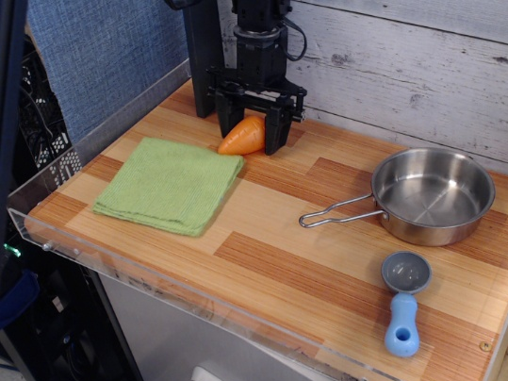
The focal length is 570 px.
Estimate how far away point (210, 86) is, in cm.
54.9
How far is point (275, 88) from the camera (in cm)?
51.1
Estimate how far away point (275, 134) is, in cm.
52.9
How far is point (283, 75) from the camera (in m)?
0.54
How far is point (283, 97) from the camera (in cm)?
52.2
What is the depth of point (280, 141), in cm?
55.3
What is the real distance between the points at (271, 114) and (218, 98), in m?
0.06
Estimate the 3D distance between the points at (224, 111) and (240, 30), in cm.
8.1
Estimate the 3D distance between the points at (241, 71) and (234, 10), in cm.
5.1
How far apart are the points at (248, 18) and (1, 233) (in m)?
0.34
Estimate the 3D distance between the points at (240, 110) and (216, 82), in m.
0.04
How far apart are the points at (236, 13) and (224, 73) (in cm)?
5.6
